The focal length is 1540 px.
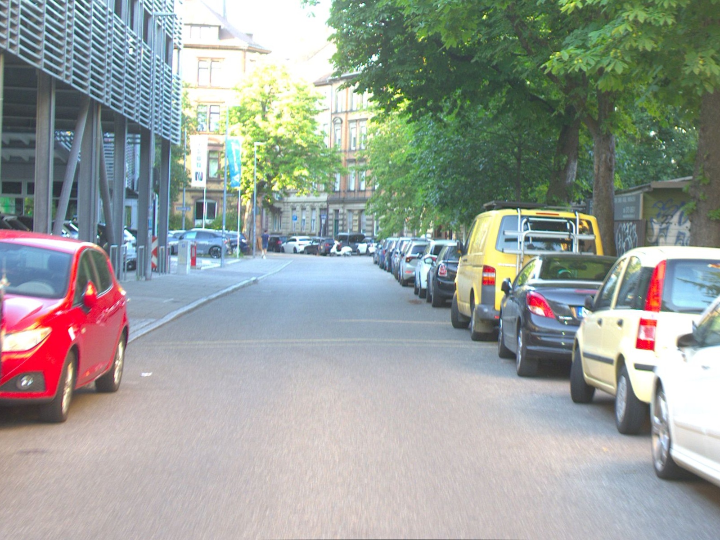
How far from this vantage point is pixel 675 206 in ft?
110

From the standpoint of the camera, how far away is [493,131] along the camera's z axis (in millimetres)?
49716

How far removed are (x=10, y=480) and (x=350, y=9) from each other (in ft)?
96.5

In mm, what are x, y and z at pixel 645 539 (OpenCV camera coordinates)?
(1477, 1386, 7955)

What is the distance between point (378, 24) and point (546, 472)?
27.6 metres

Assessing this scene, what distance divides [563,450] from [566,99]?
30531 mm

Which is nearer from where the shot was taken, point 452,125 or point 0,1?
point 0,1

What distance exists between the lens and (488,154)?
47025 millimetres

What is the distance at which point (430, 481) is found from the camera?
9.51 meters

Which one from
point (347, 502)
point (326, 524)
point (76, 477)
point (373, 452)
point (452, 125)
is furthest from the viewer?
point (452, 125)

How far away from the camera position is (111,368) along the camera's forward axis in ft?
43.6

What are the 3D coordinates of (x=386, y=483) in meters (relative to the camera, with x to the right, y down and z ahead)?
(0.16, 1.28, 9.33)

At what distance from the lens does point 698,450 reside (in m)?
9.05

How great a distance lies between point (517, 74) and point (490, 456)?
28.4 metres

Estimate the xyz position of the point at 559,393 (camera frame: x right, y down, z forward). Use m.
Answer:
(1.99, 1.23, 15.39)

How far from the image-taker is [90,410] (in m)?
13.1

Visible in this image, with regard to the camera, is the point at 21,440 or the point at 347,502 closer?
the point at 347,502

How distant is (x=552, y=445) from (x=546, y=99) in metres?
29.9

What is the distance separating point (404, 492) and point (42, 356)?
147 inches

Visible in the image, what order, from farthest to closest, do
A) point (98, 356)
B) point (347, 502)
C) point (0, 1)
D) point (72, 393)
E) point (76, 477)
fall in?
point (0, 1), point (98, 356), point (72, 393), point (76, 477), point (347, 502)

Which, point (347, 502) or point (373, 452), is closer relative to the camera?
point (347, 502)

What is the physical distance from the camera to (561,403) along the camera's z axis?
1444 cm

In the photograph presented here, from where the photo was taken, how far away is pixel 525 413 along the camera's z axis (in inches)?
534
